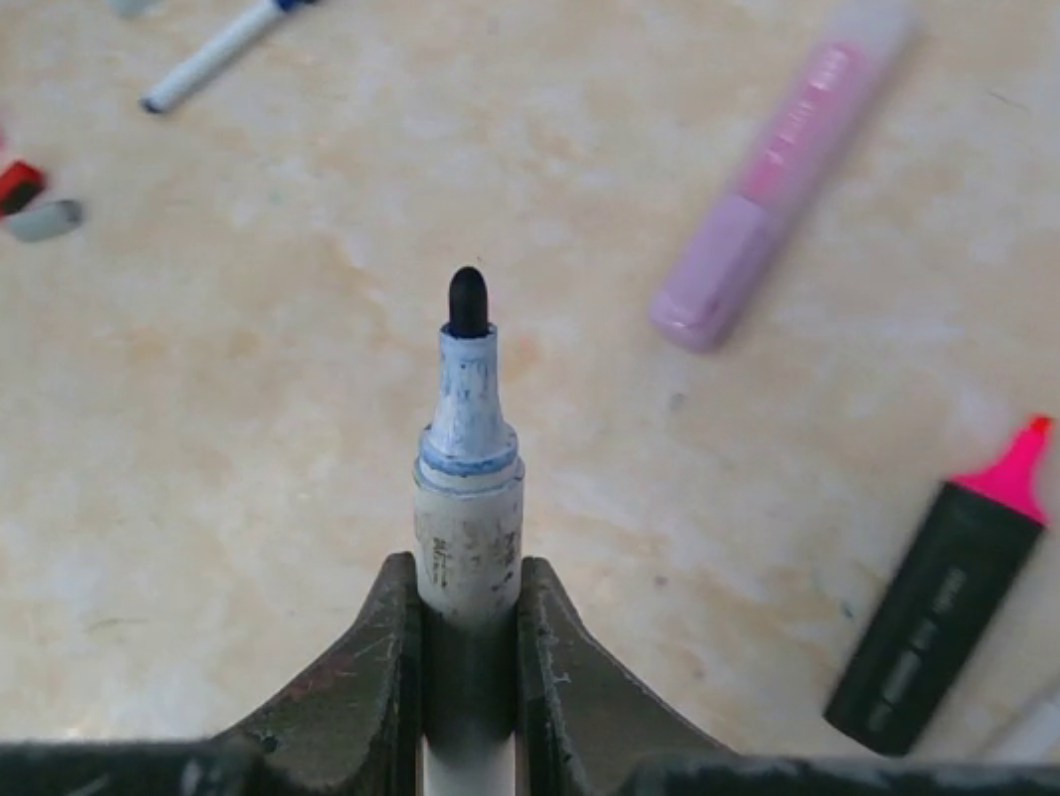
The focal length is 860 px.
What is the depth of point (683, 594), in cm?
26.2
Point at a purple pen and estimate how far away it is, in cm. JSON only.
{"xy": [716, 275], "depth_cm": 25.5}
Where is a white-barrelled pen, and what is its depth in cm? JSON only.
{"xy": [1027, 739], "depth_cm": 22.2}
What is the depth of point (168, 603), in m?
0.327
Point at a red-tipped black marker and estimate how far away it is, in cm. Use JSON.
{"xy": [985, 520], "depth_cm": 22.3}
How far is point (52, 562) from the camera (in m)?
0.349
